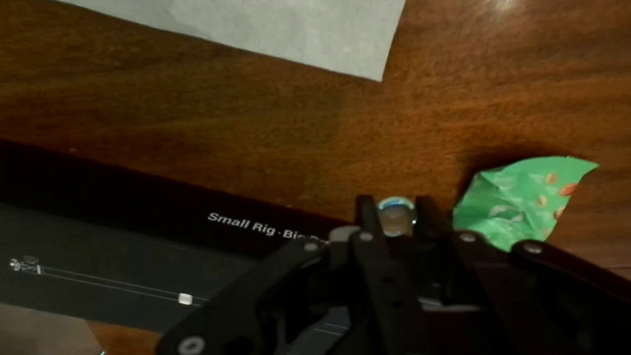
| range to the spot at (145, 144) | 26.3 centimetres |
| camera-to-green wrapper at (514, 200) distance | 24.9 centimetres |
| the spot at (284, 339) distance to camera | 10.5 centimetres |
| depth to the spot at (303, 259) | 11.3 centimetres |
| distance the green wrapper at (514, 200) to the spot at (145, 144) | 24.8 centimetres |
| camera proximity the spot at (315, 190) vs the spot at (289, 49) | the spot at (289, 49) |
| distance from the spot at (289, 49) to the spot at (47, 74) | 14.9 centimetres |
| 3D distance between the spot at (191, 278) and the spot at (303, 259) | 15.2 centimetres |
